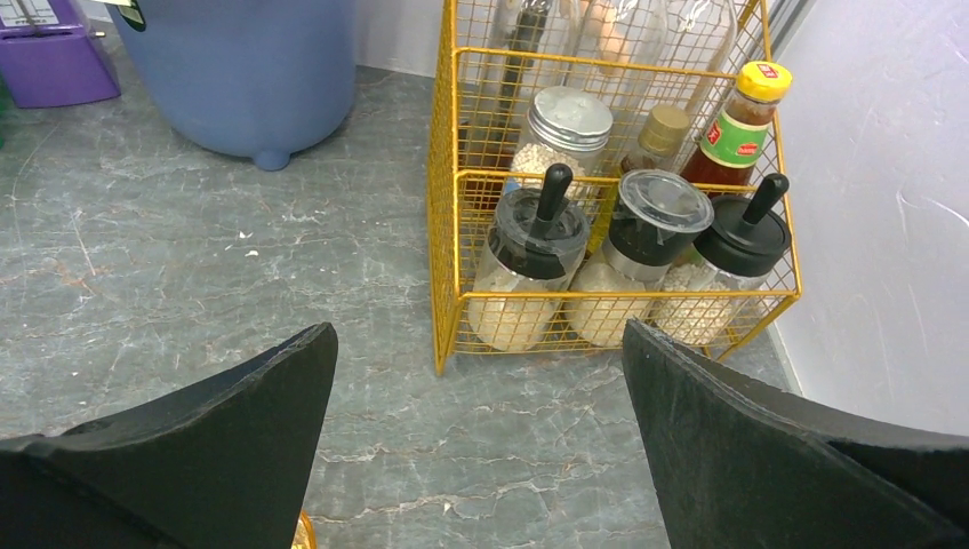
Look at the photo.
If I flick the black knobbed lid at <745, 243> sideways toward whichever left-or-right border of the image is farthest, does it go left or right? left
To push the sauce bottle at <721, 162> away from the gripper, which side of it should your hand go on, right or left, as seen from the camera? left
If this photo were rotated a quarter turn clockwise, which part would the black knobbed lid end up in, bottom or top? bottom
